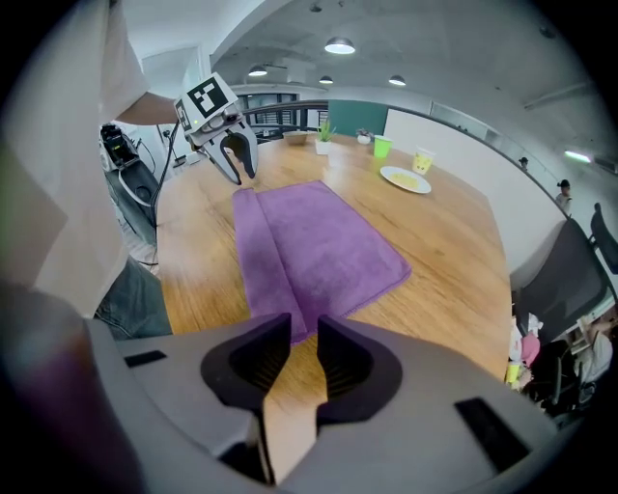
the towel seen at (318,241) depth value	21.0 cm.
sensor-to-spot at (422,313) distance	13.9 cm.
the towel seen at (318,241) to the spot at (188,209) straight line	30.8 cm.
